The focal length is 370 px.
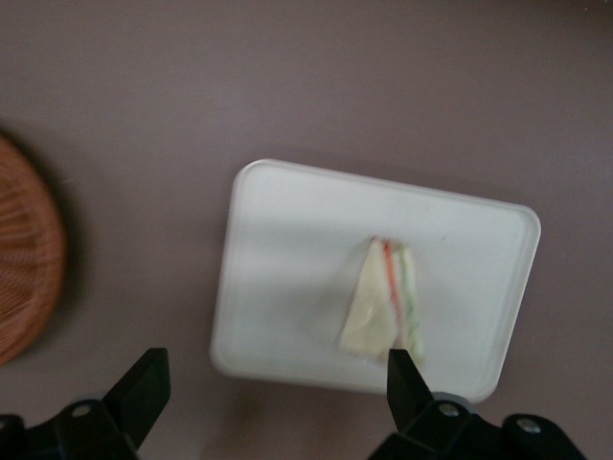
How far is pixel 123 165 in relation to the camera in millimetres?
414

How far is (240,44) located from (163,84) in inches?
3.74

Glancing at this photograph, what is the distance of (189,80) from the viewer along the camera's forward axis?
0.404 meters

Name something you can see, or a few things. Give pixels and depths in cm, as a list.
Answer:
- tray [287, 288]: 45.3 cm
- reddish-brown basket [24, 259]: 41.4 cm
- sandwich [383, 304]: 42.1 cm

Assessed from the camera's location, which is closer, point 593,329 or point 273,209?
point 273,209

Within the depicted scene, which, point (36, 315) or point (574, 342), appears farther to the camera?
point (574, 342)

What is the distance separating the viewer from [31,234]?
0.410 m

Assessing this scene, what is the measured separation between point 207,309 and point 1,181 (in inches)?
10.22

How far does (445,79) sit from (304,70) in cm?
16.2

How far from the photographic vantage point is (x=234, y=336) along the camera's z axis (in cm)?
45.9

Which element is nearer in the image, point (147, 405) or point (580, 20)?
point (147, 405)

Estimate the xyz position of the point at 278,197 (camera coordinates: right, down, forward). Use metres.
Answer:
(-0.036, -0.043, 0.431)

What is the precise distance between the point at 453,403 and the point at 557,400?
1.774 ft

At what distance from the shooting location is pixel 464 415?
3.99 inches

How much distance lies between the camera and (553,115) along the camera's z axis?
438 mm

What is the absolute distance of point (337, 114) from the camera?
0.421 meters

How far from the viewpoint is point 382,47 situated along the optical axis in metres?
0.411

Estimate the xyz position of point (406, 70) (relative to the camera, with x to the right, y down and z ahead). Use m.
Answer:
(0.110, -0.186, 0.417)
